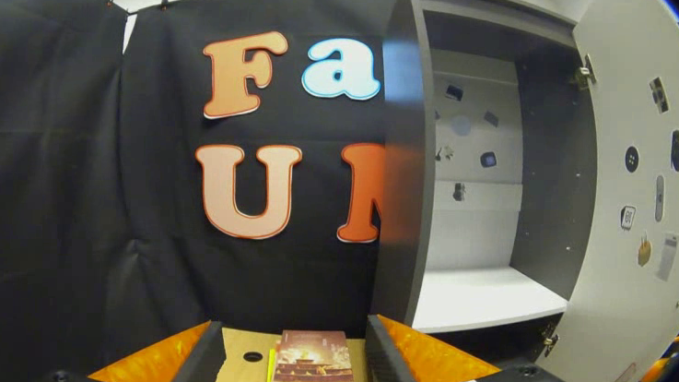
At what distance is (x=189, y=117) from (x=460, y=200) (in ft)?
2.786

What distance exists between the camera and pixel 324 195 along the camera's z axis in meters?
0.852

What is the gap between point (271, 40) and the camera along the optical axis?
82.4 cm

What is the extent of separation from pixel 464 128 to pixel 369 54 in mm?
399

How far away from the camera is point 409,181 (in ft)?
1.521

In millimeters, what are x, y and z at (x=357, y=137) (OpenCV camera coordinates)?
(56, -173, 840)

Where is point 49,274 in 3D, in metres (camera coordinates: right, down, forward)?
(-0.735, 0.256, 0.450)

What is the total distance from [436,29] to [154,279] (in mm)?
1184

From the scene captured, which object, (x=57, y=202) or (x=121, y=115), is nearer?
(x=57, y=202)

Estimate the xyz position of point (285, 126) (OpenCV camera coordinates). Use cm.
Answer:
(-15.8, -21.7, 84.4)

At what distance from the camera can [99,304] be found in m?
0.623

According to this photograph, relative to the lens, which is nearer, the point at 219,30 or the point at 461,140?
the point at 461,140

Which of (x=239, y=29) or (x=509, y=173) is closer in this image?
(x=509, y=173)

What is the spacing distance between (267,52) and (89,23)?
0.643 meters

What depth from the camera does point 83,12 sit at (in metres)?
0.486

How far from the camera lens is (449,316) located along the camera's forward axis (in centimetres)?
44.9

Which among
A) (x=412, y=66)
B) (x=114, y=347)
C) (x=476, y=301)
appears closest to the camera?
(x=412, y=66)

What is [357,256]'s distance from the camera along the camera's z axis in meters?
0.853

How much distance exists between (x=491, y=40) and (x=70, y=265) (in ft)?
4.077

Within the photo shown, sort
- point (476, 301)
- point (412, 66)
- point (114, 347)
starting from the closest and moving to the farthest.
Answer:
point (412, 66) < point (476, 301) < point (114, 347)

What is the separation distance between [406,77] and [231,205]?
2.188 ft

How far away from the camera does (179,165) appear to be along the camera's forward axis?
0.860 meters

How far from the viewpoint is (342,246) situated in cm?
85.7
